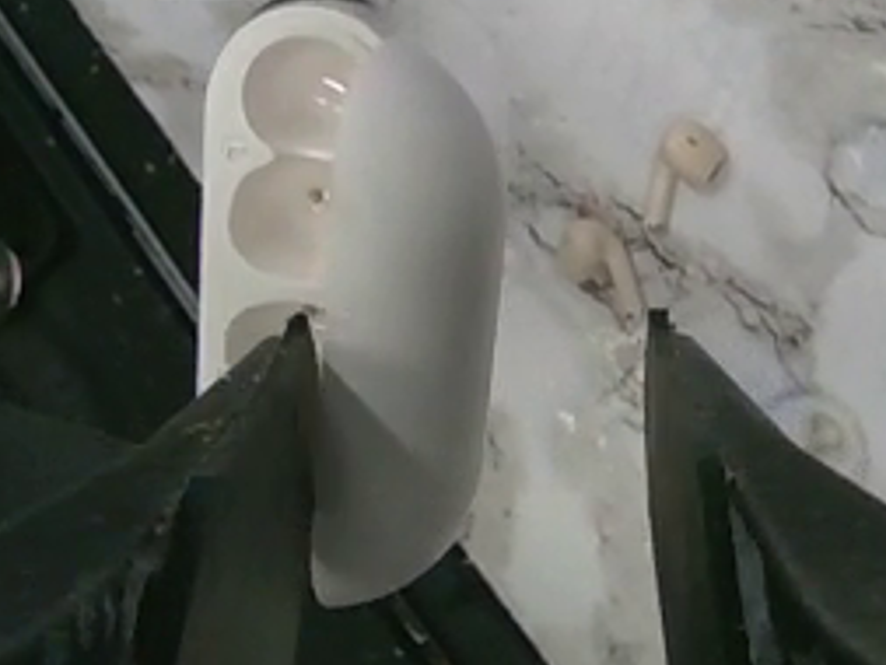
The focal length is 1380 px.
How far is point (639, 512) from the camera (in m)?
0.38
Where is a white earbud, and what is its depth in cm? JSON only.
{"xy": [691, 159], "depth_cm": 37.0}
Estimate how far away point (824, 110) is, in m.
0.37
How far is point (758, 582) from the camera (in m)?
0.08
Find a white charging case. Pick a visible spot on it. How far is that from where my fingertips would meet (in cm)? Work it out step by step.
Where the fingertips would meet: at (478, 357), depth ~ 14.9 cm
White charging case: at (351, 218), depth ~ 14.5 cm
Forward = object depth - fingertip depth = 14.5 - 14.9 = -0.4 cm
Right of the fingertips ~ -1.3 cm
Down from the fingertips ~ -1.5 cm
Distance = sqrt(forward**2 + right**2 + down**2) = sqrt((-0.4)**2 + (-1.3)**2 + (-1.5)**2) = 2.0 cm
